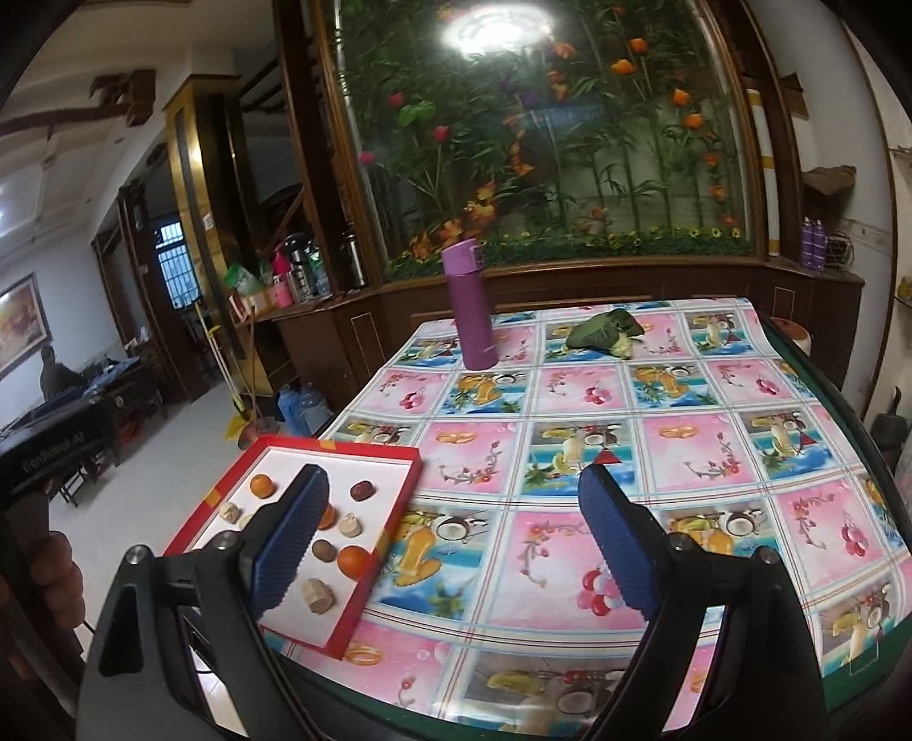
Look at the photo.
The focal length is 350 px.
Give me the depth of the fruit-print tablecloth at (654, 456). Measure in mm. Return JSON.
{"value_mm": 346}

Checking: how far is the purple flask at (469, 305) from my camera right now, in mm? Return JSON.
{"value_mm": 578}

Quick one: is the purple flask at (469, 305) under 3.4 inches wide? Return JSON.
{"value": true}

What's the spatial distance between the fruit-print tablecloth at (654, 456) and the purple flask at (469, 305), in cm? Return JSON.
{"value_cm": 37.2}

